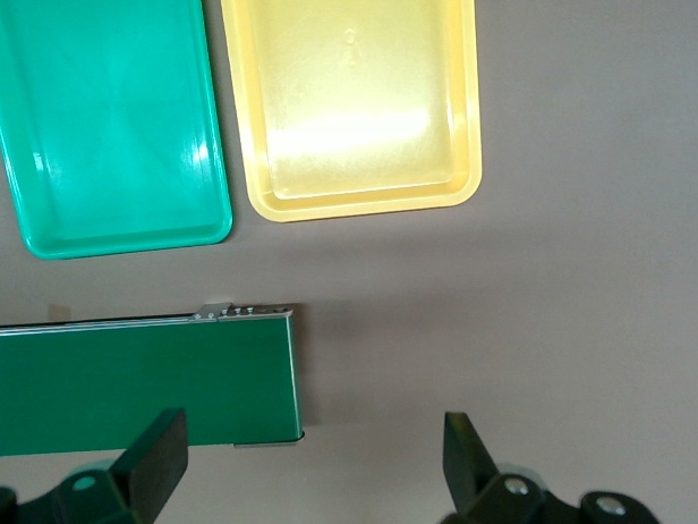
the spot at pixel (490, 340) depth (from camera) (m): 0.555
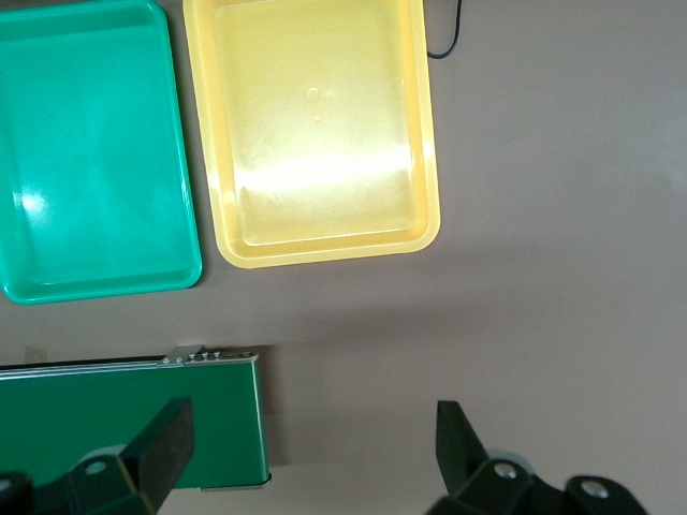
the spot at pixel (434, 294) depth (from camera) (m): 0.523
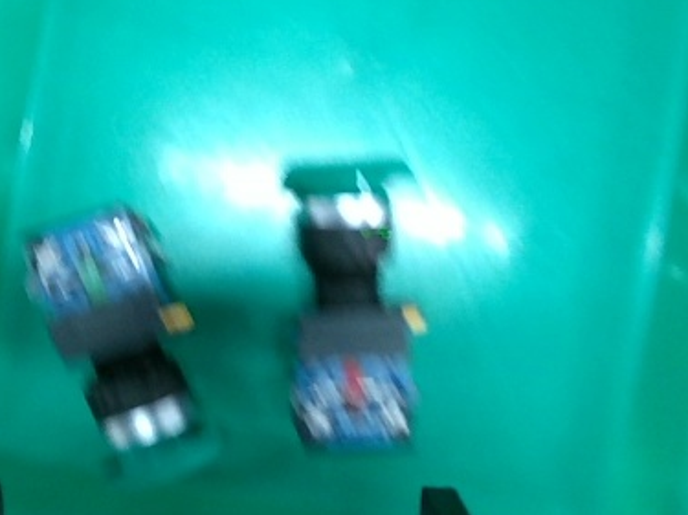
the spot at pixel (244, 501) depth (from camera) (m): 0.231
